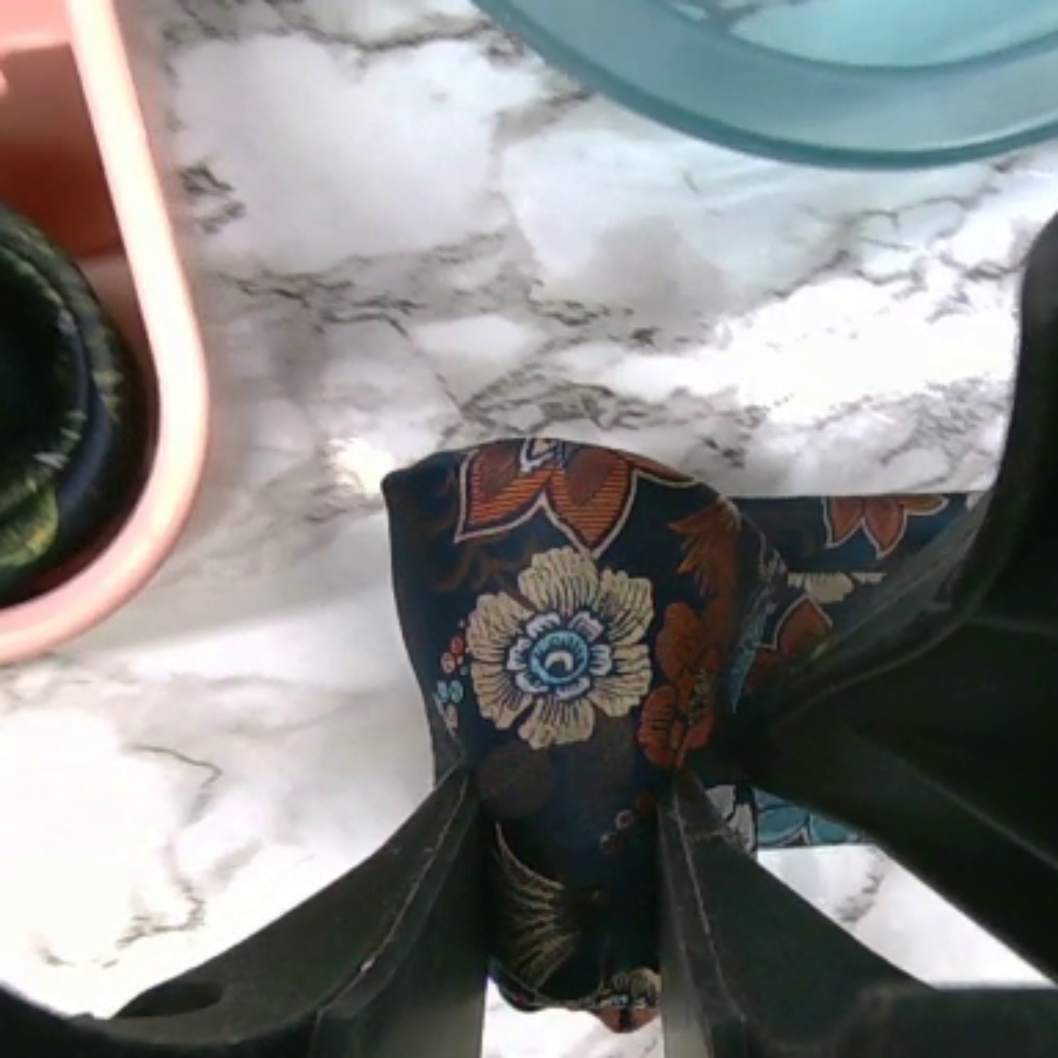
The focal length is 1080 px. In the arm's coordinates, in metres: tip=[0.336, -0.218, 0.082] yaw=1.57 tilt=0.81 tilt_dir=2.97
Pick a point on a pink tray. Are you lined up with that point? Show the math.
Pink tray: pixel (1, 89)
Where the gripper would land if lowered straight down: (572, 796)
Gap right in the picture ≈ -0.067 m
Gap up in the picture ≈ 0.086 m
Picture right, in the arm's axes = (cos(yaw), sin(yaw)) = (cos(1.57), sin(1.57)) = (0.001, 1.000)
Picture up, in the arm's axes = (-sin(yaw), cos(yaw)) = (-1.000, 0.001)
Move = gap right × picture right + gap up × picture up = -0.067 × (0.001, 1.000) + 0.086 × (-1.000, 0.001) = (-0.086, -0.067) m
New position = tip + move = (0.336, -0.218) + (-0.086, -0.067) = (0.250, -0.285) m
Distance to move = √((-0.086)² + (-0.067)²) = 0.109 m
Lined up (within 0.02 m)? 0.109 ≥ 0.02, so no
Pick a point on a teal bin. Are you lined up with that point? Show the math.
Teal bin: pixel (822, 75)
Where the gripper would land if lowered straight down: (572, 796)
Gap right in the picture ≈ 0.029 m
Gap up in the picture ≈ 0.092 m
Picture right, in the arm's axes = (cos(yaw), sin(yaw)) = (cos(1.57), sin(1.57)) = (0.001, 1.000)
Picture up, in the arm's axes = (-sin(yaw), cos(yaw)) = (-1.000, 0.001)
Move = gap right × picture right + gap up × picture up = 0.029 × (0.001, 1.000) + 0.092 × (-1.000, 0.001) = (-0.092, 0.029) m
New position = tip + move = (0.336, -0.218) + (-0.092, 0.029) = (0.244, -0.189) m
Distance to move = √((-0.092)² + 0.029²) = 0.096 m
Lined up (within 0.02 m)? 0.096 ≥ 0.02, so no
